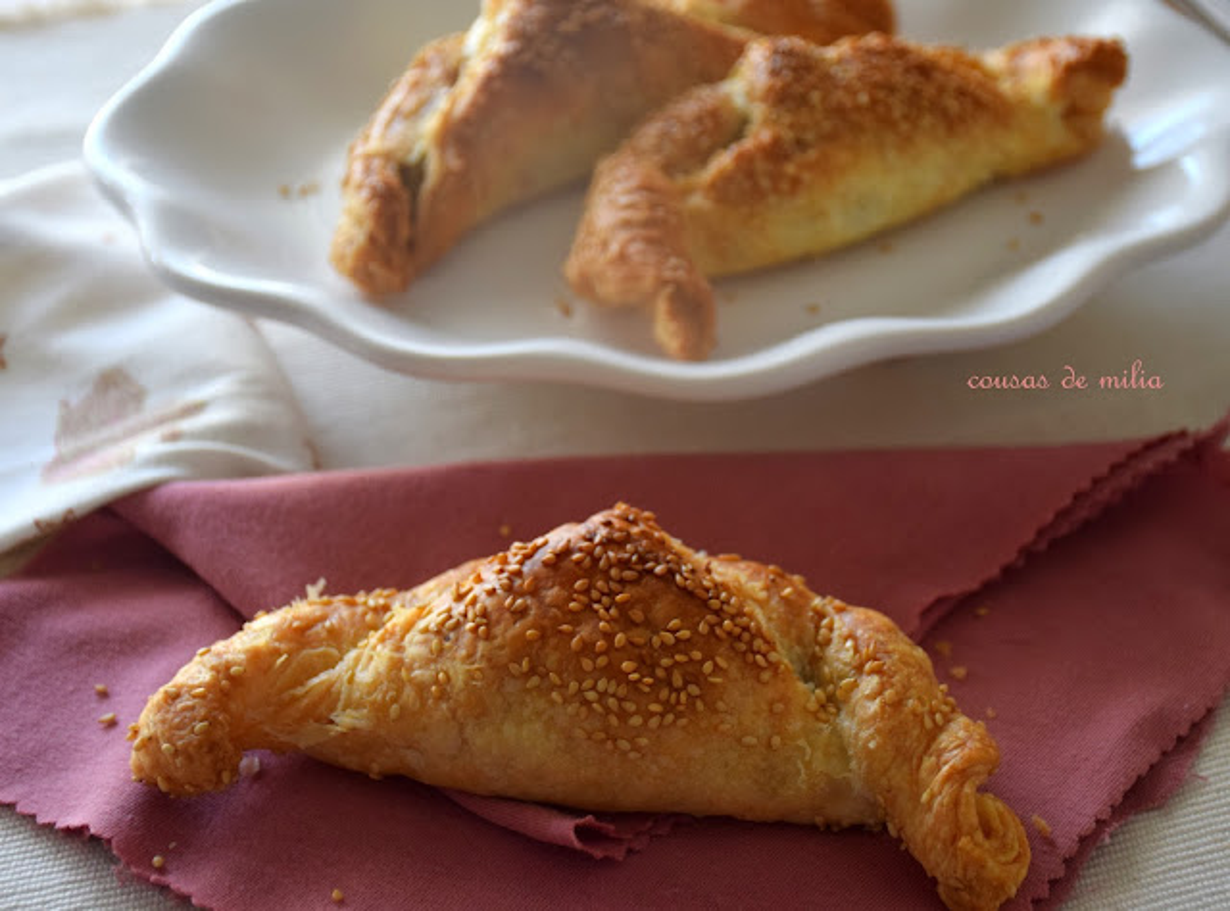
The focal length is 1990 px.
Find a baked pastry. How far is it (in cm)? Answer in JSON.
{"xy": [823, 158], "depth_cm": 42.8}
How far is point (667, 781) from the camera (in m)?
0.332
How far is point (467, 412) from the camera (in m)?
0.422
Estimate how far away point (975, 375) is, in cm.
42.7
